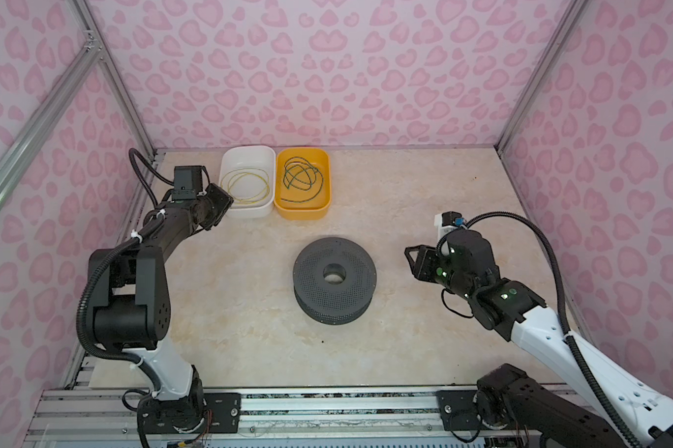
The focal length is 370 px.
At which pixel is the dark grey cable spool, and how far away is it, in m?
(323, 302), 0.831 m
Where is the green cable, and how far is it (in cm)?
(303, 182), 109.0 cm
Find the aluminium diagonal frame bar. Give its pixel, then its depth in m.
(79, 66), 0.865 m
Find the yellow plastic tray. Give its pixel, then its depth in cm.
(303, 176), 115.2 cm
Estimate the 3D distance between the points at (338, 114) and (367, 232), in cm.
38.5
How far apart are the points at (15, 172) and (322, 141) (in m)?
0.83
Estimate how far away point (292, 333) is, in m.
0.86
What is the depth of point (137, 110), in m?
1.14
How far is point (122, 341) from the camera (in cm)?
48.9
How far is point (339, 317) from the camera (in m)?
0.88
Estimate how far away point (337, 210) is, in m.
1.08
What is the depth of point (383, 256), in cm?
98.3
